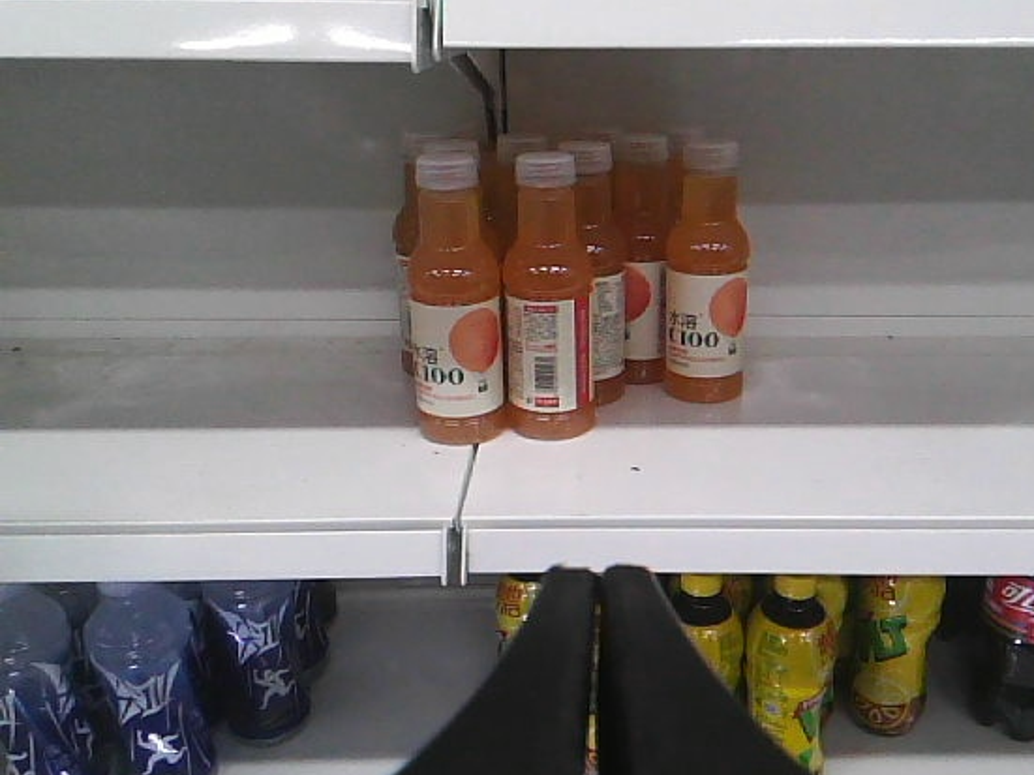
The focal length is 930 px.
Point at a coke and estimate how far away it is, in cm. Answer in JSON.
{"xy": [1033, 614], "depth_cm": 74.7}
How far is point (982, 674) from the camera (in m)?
0.806
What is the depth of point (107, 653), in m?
0.673
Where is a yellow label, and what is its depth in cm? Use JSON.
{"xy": [897, 608], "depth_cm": 74.9}
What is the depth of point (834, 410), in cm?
71.5
